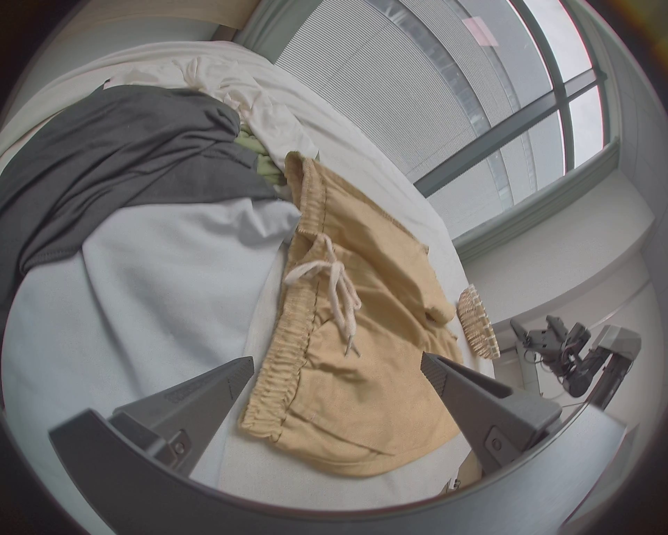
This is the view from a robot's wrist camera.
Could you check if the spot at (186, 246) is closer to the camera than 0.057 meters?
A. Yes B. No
B.
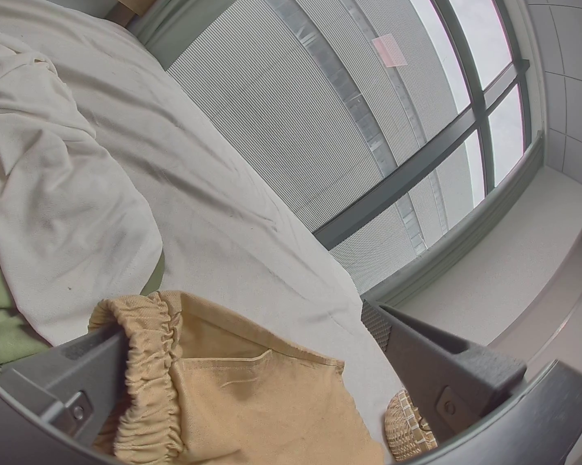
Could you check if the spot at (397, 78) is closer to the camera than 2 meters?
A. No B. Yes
B.
